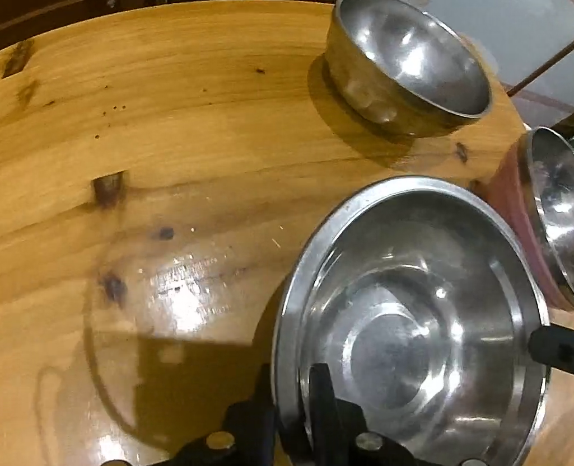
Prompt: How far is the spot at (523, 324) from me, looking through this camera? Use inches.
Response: Roughly 5.7 inches.

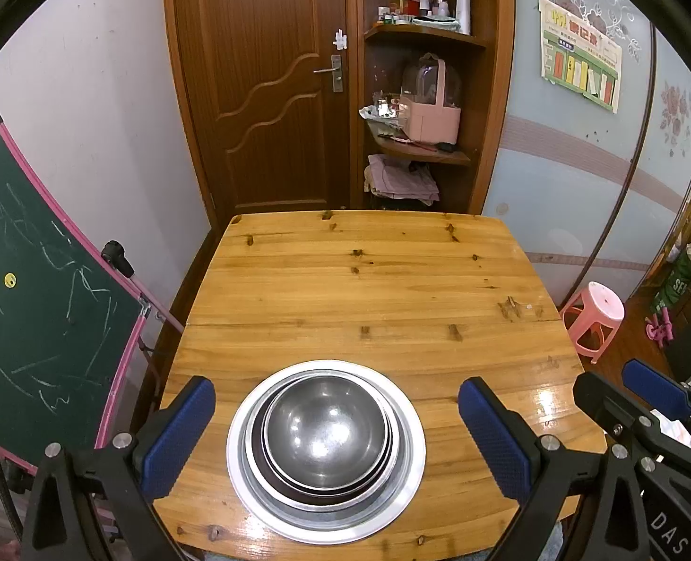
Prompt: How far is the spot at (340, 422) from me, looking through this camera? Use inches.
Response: Roughly 9.6 inches.

